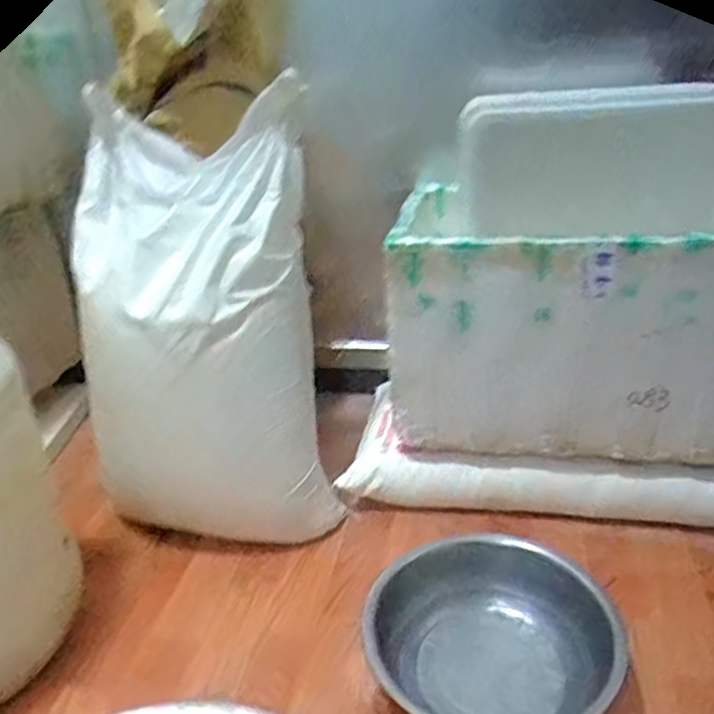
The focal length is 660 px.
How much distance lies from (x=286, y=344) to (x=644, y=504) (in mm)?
712

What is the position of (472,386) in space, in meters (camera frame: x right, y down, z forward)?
(0.202, 0.052, 1.152)

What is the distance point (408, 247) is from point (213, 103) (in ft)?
1.69

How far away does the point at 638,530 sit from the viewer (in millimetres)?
1225

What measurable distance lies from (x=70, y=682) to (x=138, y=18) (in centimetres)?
117.6

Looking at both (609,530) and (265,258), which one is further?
(609,530)

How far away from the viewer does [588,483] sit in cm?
121.0

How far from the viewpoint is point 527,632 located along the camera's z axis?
98.7 centimetres

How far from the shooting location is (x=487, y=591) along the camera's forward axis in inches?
40.69

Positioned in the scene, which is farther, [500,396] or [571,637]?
[500,396]

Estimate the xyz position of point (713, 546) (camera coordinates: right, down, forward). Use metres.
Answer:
(0.640, 0.339, 1.184)

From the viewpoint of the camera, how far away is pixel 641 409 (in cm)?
108.2

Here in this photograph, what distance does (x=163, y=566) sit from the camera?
120.4cm

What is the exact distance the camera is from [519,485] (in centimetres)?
124.9

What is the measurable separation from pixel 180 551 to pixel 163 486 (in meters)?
0.14

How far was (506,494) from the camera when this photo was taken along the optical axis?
1.26 meters

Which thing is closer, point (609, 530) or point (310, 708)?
point (310, 708)

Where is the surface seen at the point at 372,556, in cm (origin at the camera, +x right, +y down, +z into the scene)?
(3.0, 37.8, 125.3)

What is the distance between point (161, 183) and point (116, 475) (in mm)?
540

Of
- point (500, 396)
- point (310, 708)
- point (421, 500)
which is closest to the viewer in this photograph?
point (310, 708)

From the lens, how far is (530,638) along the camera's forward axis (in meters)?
0.98

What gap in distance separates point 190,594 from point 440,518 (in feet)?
1.58

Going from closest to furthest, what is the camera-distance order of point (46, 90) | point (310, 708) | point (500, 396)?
1. point (310, 708)
2. point (500, 396)
3. point (46, 90)
